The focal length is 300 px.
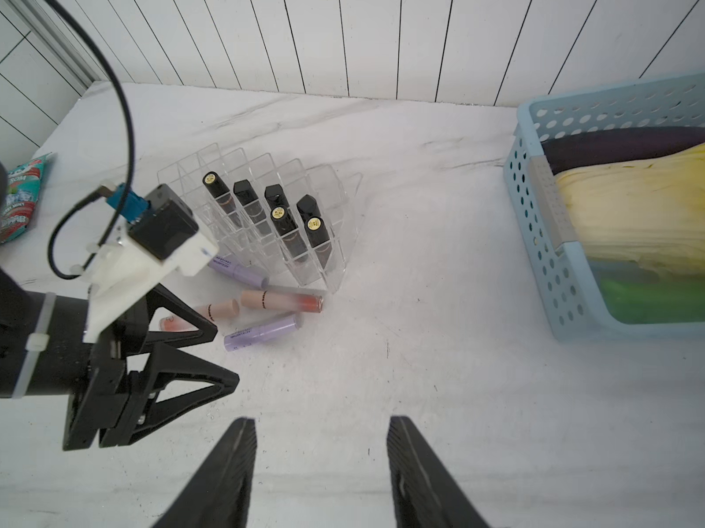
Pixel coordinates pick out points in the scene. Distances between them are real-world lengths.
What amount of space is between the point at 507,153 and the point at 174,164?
1.567 ft

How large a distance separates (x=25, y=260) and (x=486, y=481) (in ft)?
2.141

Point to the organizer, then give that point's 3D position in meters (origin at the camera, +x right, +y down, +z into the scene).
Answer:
(335, 183), at (-0.025, -0.100, 0.394)

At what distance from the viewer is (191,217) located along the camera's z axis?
166 millimetres

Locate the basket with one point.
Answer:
(523, 183)

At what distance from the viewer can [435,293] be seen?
322mm

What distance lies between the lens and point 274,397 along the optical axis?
11.56 inches

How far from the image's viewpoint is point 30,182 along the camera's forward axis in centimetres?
44.6

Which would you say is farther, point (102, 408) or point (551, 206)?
point (551, 206)

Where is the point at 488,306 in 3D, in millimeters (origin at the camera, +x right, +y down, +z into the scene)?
(133, 39, 312)

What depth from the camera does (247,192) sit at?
30.7cm

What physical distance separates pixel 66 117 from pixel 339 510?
0.795 m

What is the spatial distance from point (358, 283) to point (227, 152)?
29.4 cm

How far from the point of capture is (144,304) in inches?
6.85

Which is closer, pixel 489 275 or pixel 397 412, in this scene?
pixel 397 412

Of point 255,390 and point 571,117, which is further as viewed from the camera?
point 571,117

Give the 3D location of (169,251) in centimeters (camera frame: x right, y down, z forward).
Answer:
(-10.8, -0.7, 16.3)

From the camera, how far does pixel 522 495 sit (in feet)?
0.819

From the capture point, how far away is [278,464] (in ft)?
0.886
